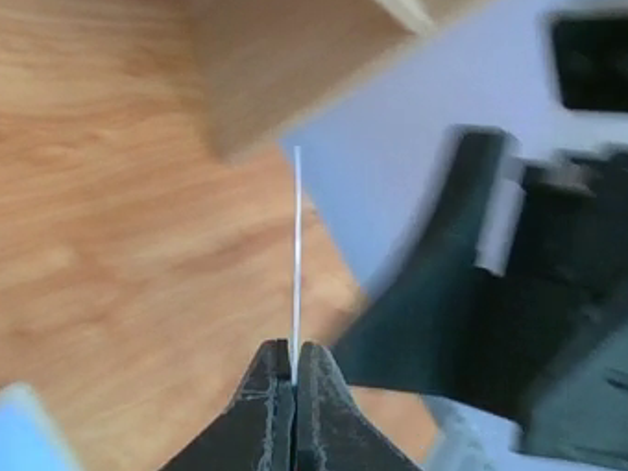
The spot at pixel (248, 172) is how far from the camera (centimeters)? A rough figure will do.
Roughly 72 centimeters.
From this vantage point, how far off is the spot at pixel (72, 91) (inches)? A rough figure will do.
Roughly 22 inches.
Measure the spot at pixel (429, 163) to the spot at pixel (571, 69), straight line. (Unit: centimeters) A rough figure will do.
Roughly 50 centimeters.
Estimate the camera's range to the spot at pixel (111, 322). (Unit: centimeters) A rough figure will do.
Roughly 49 centimeters.
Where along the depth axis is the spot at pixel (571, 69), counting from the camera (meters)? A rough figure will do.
Roughly 0.30 meters.
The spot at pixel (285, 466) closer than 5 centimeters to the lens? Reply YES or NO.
NO.
